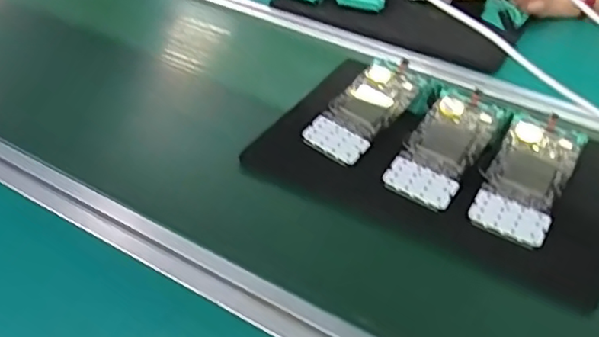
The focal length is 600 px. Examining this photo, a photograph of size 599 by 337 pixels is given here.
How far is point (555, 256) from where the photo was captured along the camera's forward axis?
0.53 metres

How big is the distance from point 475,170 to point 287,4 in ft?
1.57

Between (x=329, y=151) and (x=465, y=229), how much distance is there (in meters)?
0.16

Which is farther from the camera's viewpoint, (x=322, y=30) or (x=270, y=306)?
(x=322, y=30)

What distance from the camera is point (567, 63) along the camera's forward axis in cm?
87.2

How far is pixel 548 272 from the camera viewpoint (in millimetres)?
522

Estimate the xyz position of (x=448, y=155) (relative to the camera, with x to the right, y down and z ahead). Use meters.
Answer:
(0.148, -0.013, 0.597)

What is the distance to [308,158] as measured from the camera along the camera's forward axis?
617 millimetres

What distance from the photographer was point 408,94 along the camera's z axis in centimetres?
65.9

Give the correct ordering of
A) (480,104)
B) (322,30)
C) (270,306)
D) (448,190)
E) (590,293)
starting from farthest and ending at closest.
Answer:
(322,30), (480,104), (448,190), (590,293), (270,306)

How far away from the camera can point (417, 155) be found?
0.60 meters

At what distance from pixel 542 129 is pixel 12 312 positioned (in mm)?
959

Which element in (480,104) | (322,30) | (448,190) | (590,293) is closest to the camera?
(590,293)

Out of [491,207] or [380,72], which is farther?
[380,72]

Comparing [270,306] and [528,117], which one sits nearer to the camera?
[270,306]

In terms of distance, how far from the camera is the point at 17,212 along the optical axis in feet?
3.35

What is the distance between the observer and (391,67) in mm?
684

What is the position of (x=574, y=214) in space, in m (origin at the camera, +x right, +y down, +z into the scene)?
(0.252, 0.042, 0.552)

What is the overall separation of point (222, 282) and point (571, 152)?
14.17 inches

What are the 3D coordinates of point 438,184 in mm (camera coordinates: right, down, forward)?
(134, 15, 579)

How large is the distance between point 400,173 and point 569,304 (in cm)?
18.9

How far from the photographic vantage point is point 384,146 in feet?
2.02

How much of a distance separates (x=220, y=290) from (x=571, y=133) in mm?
379
